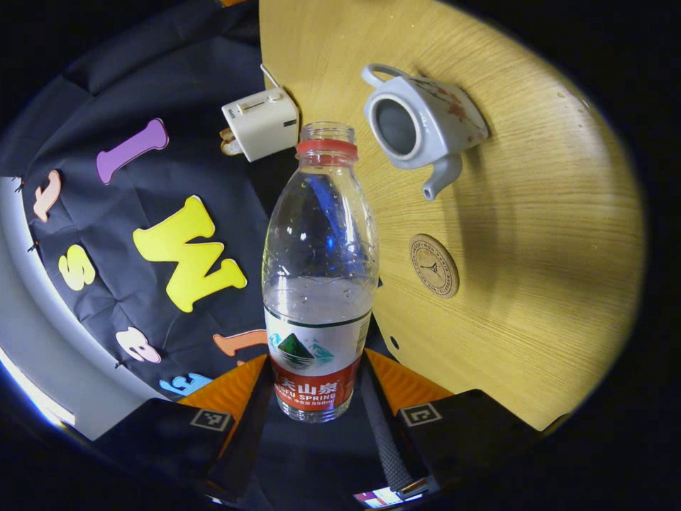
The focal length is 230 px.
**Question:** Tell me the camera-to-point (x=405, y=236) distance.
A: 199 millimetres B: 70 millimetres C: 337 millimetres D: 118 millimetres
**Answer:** C

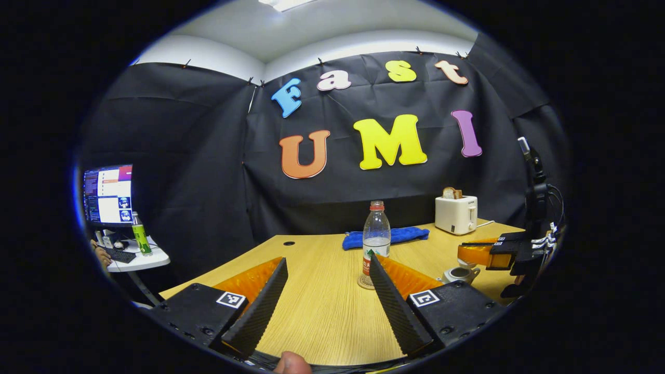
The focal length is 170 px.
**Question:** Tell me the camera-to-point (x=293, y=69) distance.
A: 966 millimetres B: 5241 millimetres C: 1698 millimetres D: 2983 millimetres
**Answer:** A

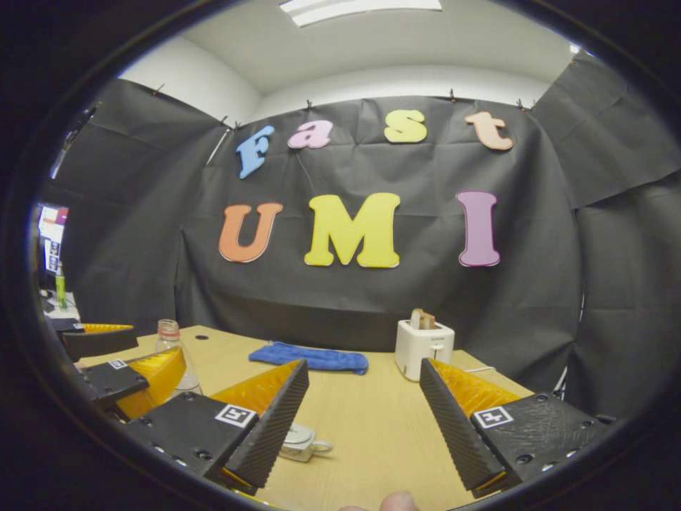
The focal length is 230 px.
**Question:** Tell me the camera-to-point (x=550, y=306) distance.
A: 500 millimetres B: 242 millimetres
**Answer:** A

